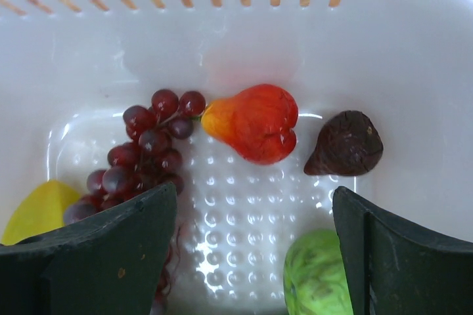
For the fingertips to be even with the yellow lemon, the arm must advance 1.4 cm.
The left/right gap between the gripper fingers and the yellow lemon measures 16.3 cm left.
